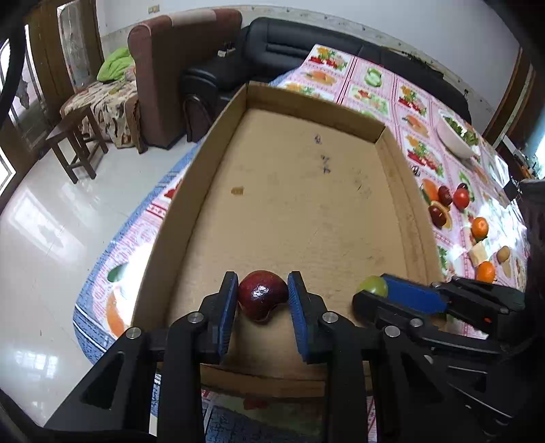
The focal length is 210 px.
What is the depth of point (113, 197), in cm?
110.2
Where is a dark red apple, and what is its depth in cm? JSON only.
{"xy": [262, 289], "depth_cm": 11.2}
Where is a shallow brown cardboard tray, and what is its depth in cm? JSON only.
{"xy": [330, 205], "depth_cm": 18.1}
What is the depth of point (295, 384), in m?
0.093
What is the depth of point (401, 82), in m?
0.379
